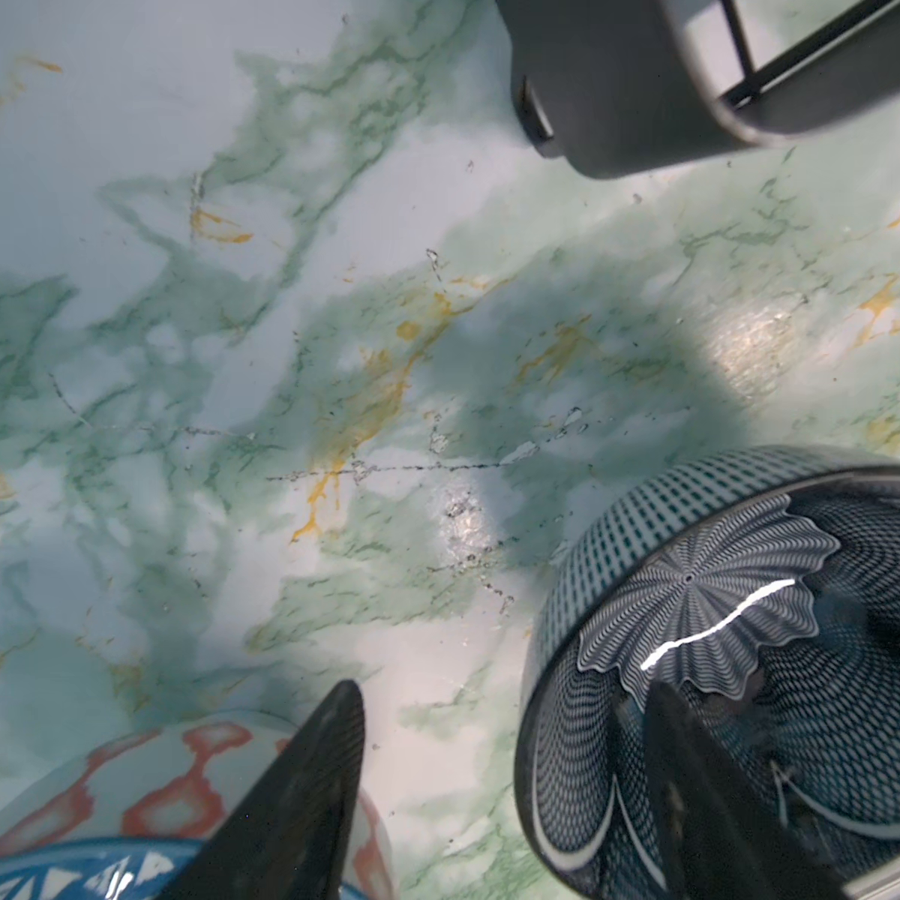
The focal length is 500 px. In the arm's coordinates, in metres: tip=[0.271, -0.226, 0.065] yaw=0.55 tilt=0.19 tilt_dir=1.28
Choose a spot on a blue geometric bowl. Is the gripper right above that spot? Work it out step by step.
Blue geometric bowl: pixel (832, 589)
Spot straight below the gripper: (465, 541)
Gap right in the picture ≈ 0.099 m
Gap up in the picture ≈ -0.008 m
Picture right, in the arm's axes = (cos(yaw), sin(yaw)) = (cos(0.55), sin(0.55)) = (0.853, 0.523)
Picture up, in the arm's axes = (-sin(yaw), cos(yaw)) = (-0.523, 0.853)
Move = gap right * picture right + gap up * picture up = 0.099 * (0.853, 0.523) + (-0.008) * (-0.523, 0.853) = (0.089, 0.045) m
New position = tip + move = (0.271, -0.226) + (0.089, 0.045) = (0.360, -0.181) m
Distance to move = sqrt(0.089^2 + 0.045^2) = 0.100 m
Lined up (within 0.02 m)? 0.100 >= 0.02, so no
